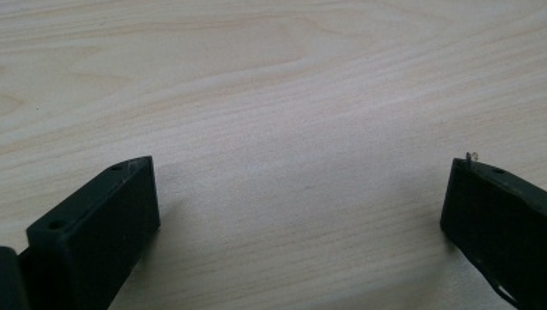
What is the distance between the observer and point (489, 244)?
73mm

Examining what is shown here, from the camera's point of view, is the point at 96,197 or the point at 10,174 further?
the point at 10,174

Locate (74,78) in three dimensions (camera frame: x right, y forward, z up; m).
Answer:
(-0.084, 0.128, 0.032)

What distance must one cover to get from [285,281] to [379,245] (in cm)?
3.2

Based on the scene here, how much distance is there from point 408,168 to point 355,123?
0.025 meters

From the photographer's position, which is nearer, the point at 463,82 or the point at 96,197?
the point at 96,197

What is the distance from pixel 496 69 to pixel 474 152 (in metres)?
0.044

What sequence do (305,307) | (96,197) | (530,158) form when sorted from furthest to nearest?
(530,158), (305,307), (96,197)

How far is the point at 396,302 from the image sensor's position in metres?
0.089

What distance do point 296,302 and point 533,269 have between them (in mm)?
57

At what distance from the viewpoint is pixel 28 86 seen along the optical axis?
0.126m

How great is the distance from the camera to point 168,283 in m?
0.092

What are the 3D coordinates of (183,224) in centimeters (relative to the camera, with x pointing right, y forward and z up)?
(-2.9, 10.0, -2.3)

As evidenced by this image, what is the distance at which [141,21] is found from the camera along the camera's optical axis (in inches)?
5.63

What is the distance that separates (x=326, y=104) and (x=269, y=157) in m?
0.032

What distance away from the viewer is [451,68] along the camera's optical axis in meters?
0.128

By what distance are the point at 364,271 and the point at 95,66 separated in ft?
0.437

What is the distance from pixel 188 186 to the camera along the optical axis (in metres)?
0.106

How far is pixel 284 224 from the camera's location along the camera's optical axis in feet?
0.327

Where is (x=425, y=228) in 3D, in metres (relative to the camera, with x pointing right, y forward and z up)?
(0.049, 0.099, -0.024)

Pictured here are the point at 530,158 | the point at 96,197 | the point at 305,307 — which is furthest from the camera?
the point at 530,158

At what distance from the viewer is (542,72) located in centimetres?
12.7
